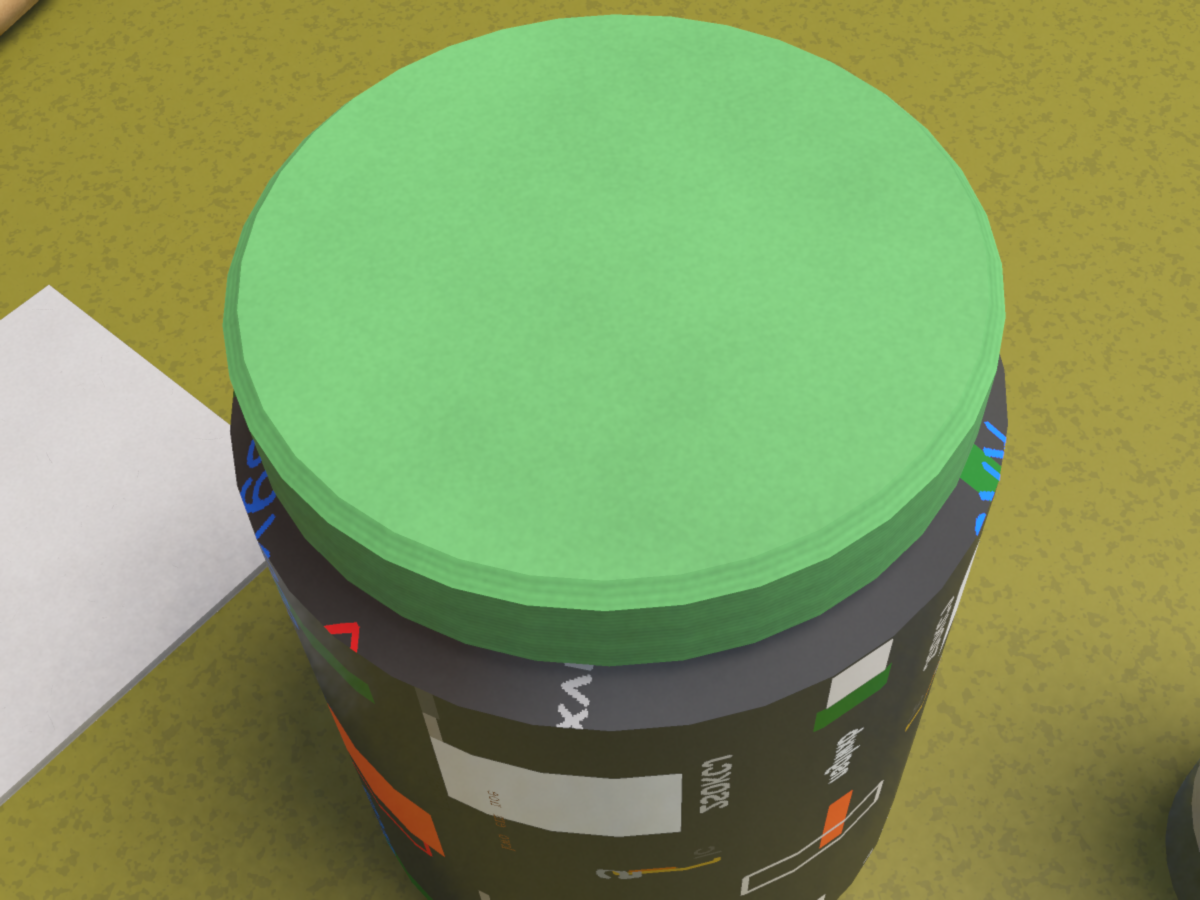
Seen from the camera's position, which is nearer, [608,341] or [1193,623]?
[608,341]

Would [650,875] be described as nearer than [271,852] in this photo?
Yes

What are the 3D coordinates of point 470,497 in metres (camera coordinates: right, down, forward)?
(-0.012, 0.004, 0.139)

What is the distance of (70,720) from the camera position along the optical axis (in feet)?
0.837

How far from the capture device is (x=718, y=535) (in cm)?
13.6

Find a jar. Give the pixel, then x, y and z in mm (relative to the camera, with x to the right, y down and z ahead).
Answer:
(620,452), at (2, 0, 142)

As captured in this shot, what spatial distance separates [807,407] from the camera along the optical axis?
144mm

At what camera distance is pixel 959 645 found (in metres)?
0.260

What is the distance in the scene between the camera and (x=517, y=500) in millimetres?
139

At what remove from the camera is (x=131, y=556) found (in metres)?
0.274

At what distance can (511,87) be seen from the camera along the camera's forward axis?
172 millimetres

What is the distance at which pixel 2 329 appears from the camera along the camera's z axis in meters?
0.307

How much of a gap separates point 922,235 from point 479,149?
1.96 inches

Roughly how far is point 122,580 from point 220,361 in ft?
0.175

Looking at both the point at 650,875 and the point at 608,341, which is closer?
the point at 608,341

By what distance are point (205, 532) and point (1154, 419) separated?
182 mm

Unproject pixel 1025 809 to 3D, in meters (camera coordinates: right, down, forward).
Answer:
(0.069, 0.059, 0.242)
